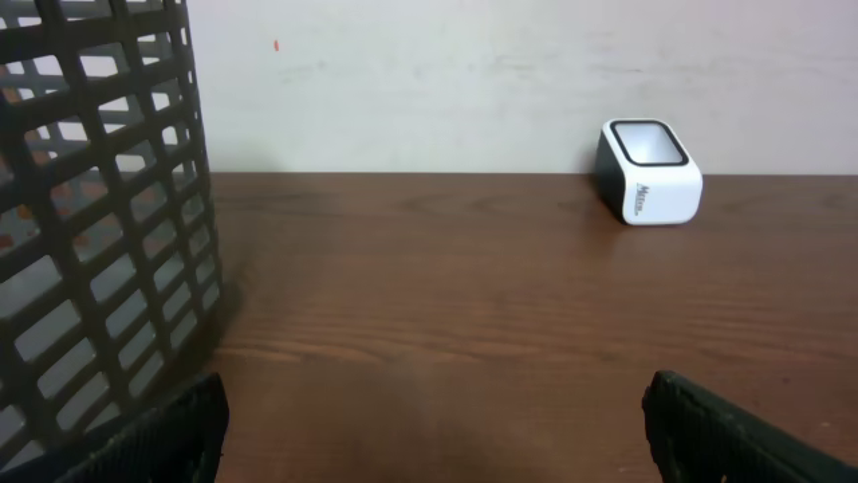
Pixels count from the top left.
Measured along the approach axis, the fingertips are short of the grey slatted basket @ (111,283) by 10.8 centimeters.
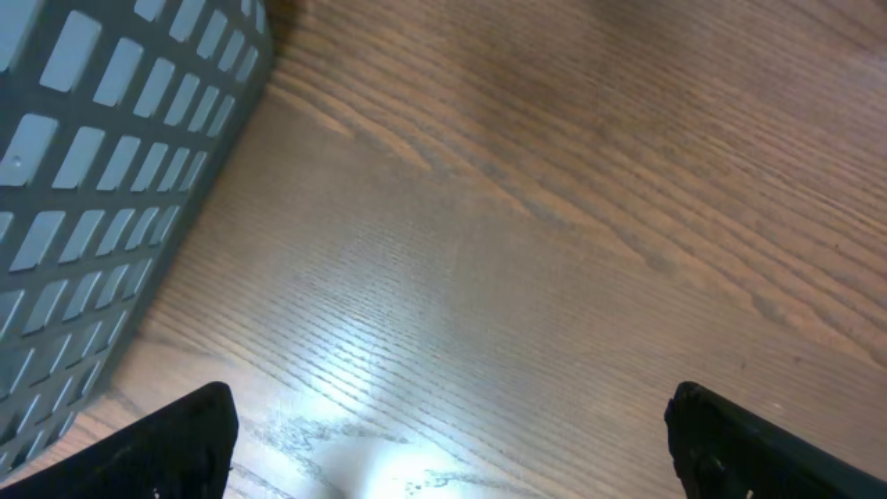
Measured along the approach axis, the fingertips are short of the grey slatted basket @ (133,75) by 11.8 centimeters.
